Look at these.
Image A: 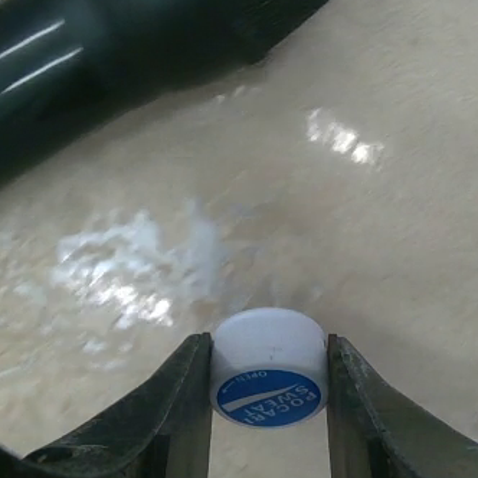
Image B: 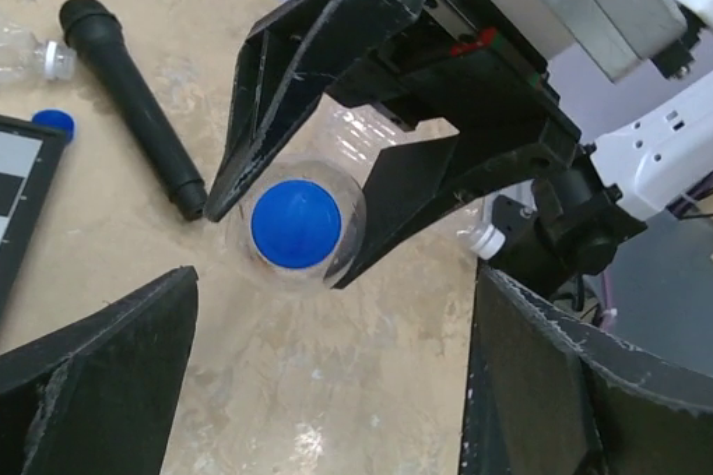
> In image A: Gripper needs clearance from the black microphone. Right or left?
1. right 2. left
1.
